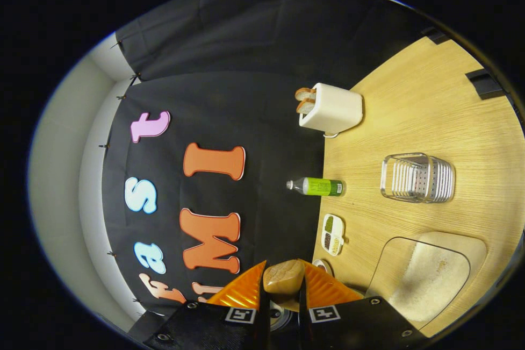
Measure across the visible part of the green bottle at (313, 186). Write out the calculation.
True span ≈ 19.6 cm
Opposite edges: (286, 184), (343, 189)
Apparent span = √((343 - 286)² + (189 - 184)²) = 57 px
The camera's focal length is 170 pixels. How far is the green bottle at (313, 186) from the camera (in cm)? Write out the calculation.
Depth = focal length × true span / apparent span = 170 × 19.6 / 57 = 58.5 cm
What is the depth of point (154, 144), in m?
0.695
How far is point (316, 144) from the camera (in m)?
0.827
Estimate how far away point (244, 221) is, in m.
0.775
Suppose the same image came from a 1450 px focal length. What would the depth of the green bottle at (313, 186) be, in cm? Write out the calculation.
Depth = focal length × true span / apparent span = 1450 × 19.6 / 57 = 498.6 cm
